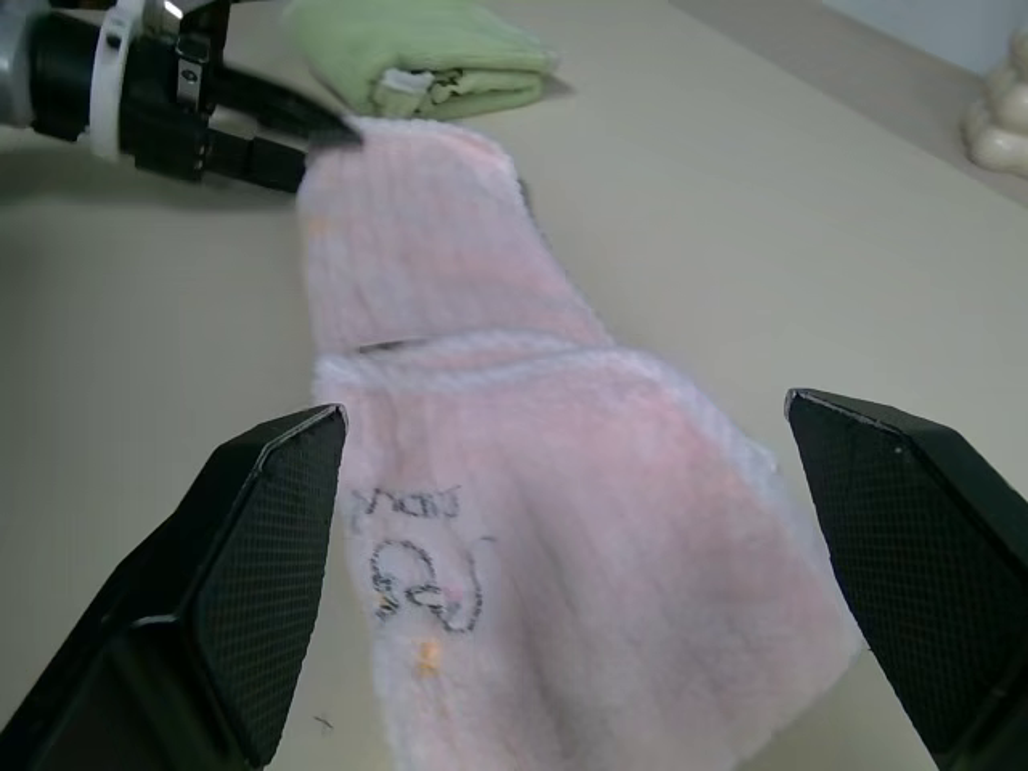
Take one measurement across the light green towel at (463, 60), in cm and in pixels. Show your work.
Physical size ≈ 16.3 cm
Edge pixels: (307, 60), (554, 60)
Apparent size = 554 − 307 = 247 px
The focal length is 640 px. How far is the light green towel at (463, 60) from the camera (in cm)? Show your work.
Distance = focal length × physical size / apparent size = 640 × 16.3 / 247 = 42.2 cm
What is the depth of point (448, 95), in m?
0.413
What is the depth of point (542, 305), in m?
0.285
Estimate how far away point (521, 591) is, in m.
0.182
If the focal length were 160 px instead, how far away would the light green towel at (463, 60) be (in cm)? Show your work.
Distance = focal length × physical size / apparent size = 160 × 16.3 / 247 = 10.6 cm
